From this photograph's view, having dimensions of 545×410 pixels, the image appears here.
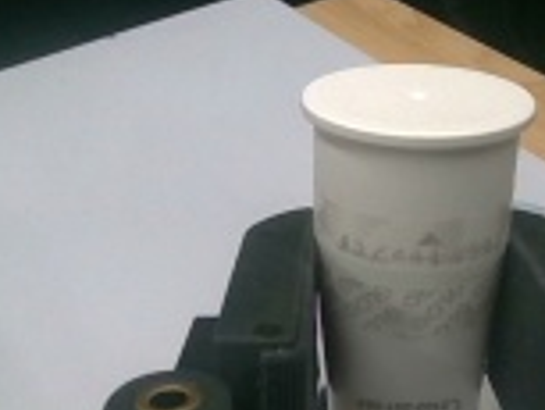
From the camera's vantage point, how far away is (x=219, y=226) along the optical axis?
0.384m

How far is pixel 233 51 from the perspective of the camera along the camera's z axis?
527 mm

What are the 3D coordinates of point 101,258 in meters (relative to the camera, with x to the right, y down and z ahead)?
(-0.079, 0.025, 0.370)

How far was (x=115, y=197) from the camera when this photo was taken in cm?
40.6

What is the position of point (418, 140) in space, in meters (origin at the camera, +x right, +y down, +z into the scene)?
(0.014, -0.006, 0.073)

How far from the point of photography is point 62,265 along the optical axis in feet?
1.204

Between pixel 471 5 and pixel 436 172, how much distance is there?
4.962 ft

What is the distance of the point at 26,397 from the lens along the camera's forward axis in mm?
306

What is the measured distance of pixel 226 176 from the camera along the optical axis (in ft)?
1.364

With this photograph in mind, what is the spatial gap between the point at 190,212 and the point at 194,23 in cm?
21.8

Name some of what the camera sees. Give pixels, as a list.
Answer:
- white tube (418, 315)

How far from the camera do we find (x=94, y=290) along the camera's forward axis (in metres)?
0.352

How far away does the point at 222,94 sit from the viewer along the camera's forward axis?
0.482 metres
